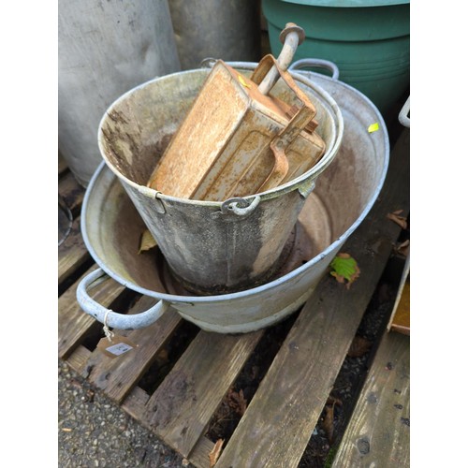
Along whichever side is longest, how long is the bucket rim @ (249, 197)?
317 mm.
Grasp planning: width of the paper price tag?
30 mm.
